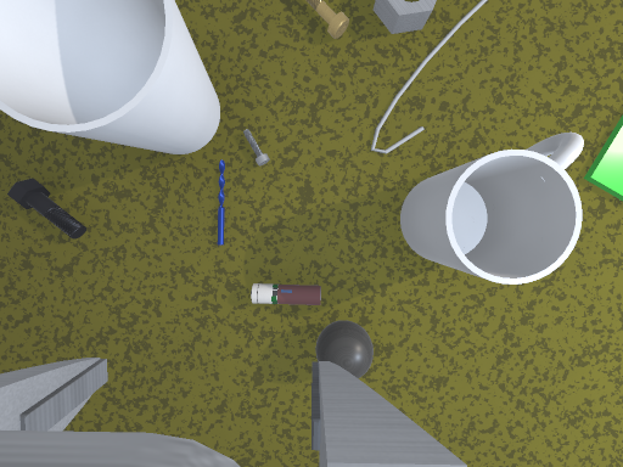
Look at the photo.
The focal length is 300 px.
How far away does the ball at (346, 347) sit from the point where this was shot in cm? 19.2
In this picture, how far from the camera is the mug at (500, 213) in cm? 20.5
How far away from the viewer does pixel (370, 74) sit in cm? 22.2
